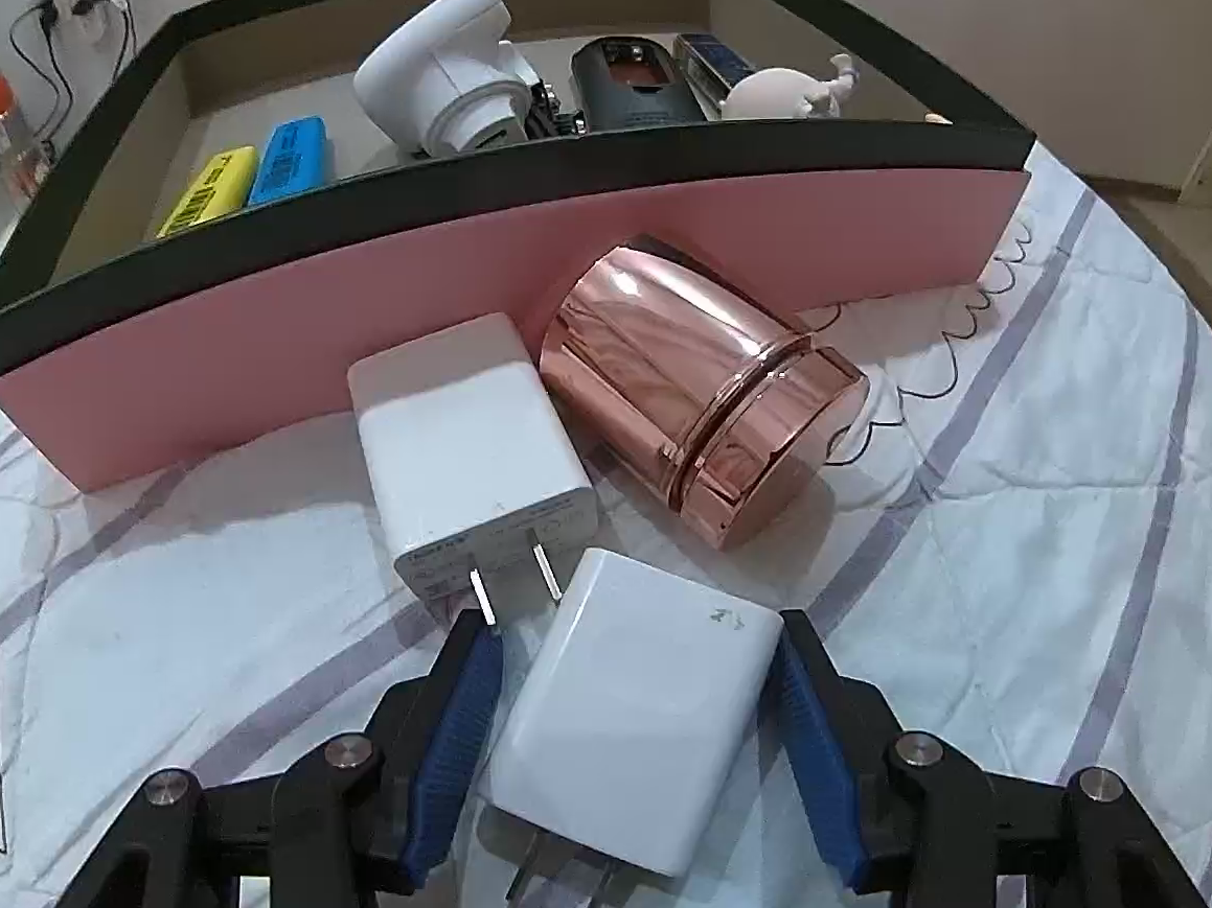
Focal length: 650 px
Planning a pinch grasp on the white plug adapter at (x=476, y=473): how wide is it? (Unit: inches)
1.5 inches
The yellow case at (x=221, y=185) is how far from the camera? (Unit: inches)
6.7 inches
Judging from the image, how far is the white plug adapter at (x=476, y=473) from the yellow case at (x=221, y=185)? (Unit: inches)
6.0 inches
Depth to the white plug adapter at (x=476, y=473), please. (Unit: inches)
4.5 inches
